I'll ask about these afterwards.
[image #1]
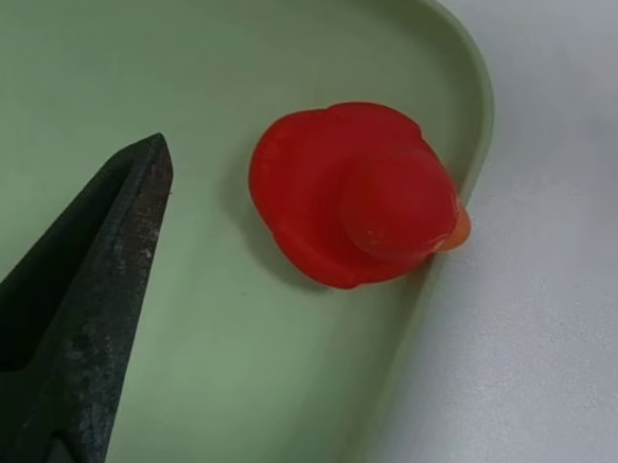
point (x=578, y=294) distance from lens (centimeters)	18.9
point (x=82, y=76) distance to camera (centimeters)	18.5
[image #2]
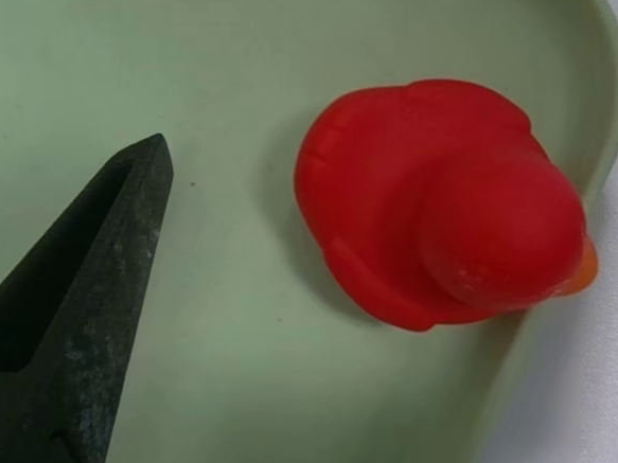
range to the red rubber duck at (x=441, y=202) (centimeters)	10.7
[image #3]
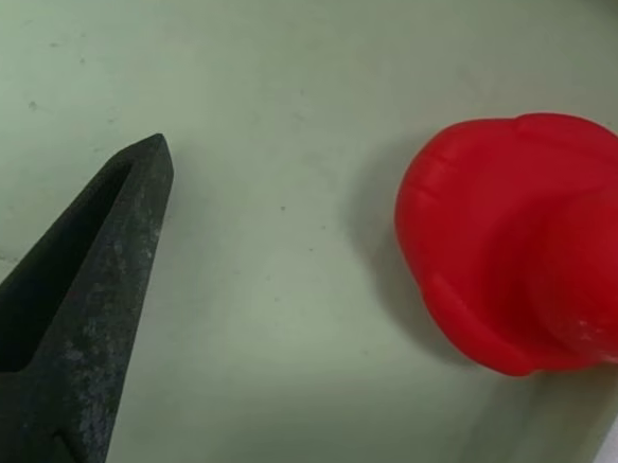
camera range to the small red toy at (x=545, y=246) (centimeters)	10.2
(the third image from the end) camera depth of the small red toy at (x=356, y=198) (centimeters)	15.1
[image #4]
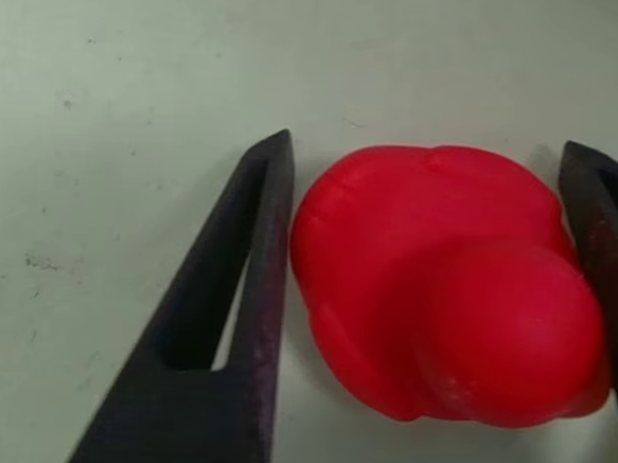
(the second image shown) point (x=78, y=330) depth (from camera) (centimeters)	8.4
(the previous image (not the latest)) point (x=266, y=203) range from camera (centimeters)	13.7
